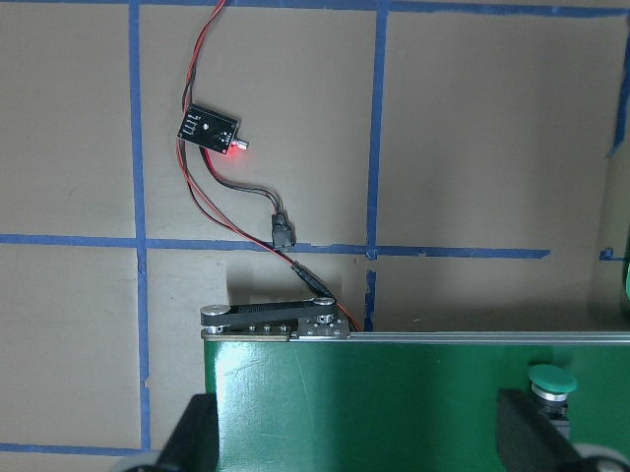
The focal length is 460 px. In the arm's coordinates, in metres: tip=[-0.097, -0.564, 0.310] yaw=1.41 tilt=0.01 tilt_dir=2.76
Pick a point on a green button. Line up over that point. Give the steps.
Green button: at (549, 378)
Going straight down, the gripper lands at: (331, 260)
Error right in the picture ≈ 0.196 m
Error up in the picture ≈ -0.101 m
Picture right, in the arm's axes = (cos(yaw), sin(yaw)) = (cos(1.41), sin(1.41)) = (0.160, 0.987)
Picture up, in the arm's axes = (-sin(yaw), cos(yaw)) = (-0.987, 0.160)
Move = error right × picture right + error up × picture up = 0.196 × (0.160, 0.987) + (-0.101) × (-0.987, 0.160) = (0.131, 0.177) m
Goal = tip + move = (-0.097, -0.564) + (0.131, 0.177) = (0.034, -0.387) m
Distance to move = √(0.131² + 0.177²) = 0.220 m
Lined up already (within 0.02 m)? 0.220 ≥ 0.02, so no
